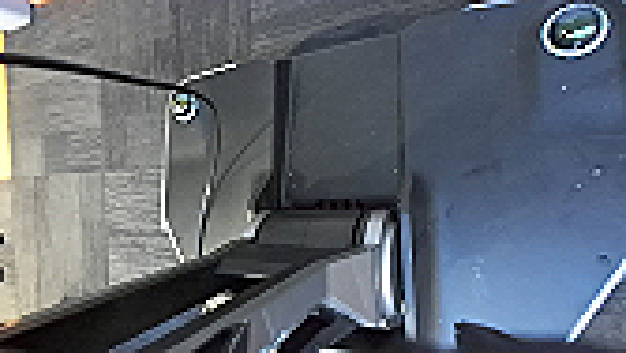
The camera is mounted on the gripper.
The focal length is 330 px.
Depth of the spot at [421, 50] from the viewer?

~41.5 centimeters.

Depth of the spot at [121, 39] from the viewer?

~98.4 centimeters.

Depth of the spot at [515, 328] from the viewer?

~34.6 centimeters.

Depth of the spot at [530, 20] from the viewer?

~36.7 centimeters.

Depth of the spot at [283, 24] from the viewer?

~77.8 centimeters.

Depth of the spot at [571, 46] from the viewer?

~34.4 centimeters.

